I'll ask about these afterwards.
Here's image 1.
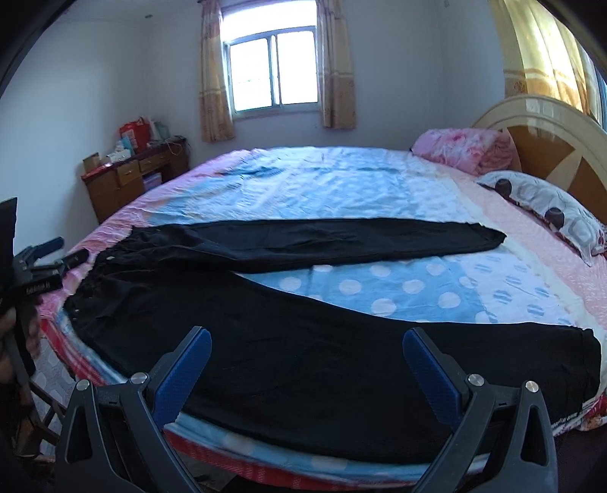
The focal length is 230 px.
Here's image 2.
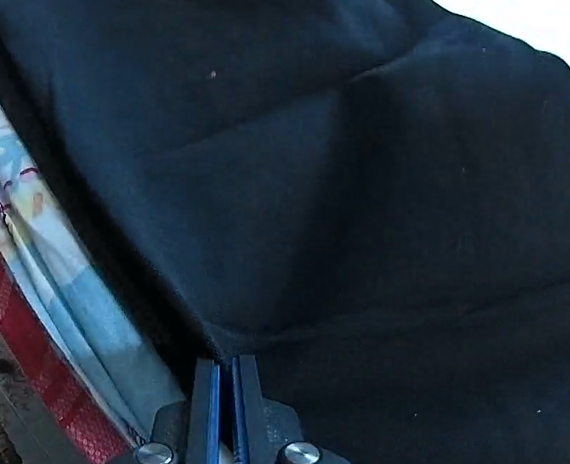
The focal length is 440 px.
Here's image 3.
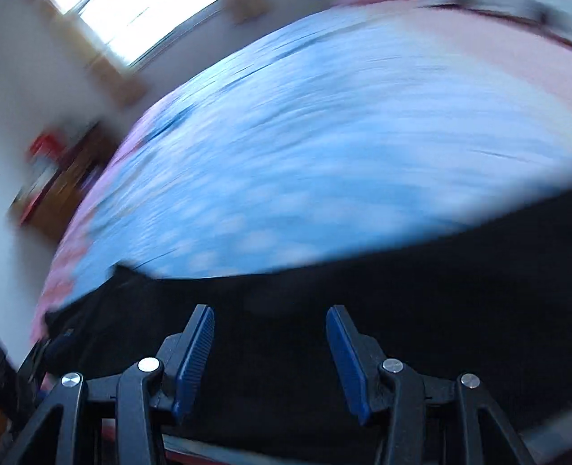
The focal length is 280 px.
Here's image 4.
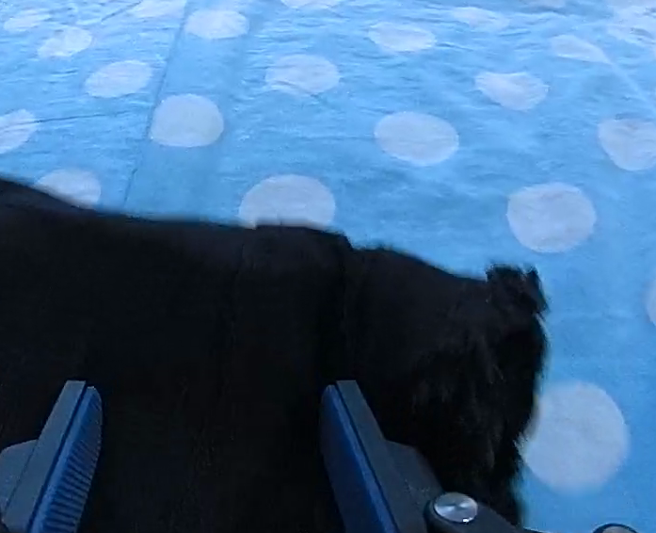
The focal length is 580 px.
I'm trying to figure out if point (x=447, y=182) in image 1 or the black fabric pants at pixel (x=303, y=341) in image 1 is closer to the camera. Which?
the black fabric pants at pixel (x=303, y=341) in image 1

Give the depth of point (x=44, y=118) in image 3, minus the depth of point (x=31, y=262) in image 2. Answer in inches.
67.2 inches

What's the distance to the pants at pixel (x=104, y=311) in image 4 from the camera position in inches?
5.0 inches

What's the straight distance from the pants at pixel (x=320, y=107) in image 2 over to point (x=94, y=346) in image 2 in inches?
4.9 inches

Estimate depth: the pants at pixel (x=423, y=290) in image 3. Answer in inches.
6.8 inches

